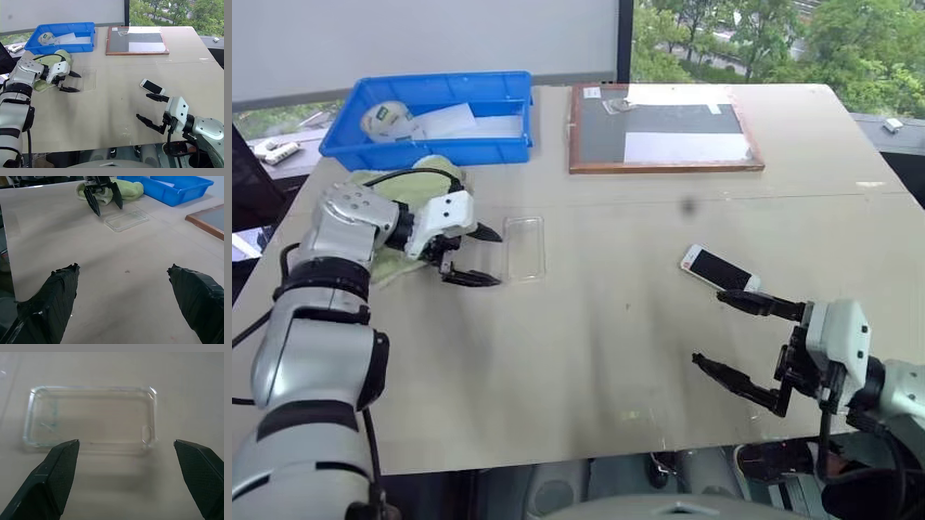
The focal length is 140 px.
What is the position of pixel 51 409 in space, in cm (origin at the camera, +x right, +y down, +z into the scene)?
(-6.3, -2.9, 14.4)

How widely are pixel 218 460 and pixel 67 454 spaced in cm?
7.7

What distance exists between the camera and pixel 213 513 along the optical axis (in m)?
0.06

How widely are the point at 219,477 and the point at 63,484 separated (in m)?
0.07

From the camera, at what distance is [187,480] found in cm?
8.2

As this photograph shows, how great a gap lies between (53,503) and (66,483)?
0.01m

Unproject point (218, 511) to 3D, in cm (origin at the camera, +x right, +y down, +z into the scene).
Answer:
(4.9, 3.4, 6.2)

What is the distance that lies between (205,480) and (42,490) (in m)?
0.07

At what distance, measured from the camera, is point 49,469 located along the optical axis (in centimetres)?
6.1

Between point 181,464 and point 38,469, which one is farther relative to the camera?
point 181,464

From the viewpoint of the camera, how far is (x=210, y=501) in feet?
0.21

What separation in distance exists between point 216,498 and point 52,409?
0.485ft

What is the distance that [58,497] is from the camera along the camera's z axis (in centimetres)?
6.5

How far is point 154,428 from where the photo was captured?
0.435 ft

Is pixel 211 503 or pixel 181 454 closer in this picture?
pixel 211 503

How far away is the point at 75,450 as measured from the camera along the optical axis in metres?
0.09

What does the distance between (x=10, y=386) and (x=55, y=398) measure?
0.183ft

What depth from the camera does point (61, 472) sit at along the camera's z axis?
0.07 m

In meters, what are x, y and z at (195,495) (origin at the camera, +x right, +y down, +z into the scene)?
(0.046, 0.032, 0.075)

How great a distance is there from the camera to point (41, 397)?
147 mm
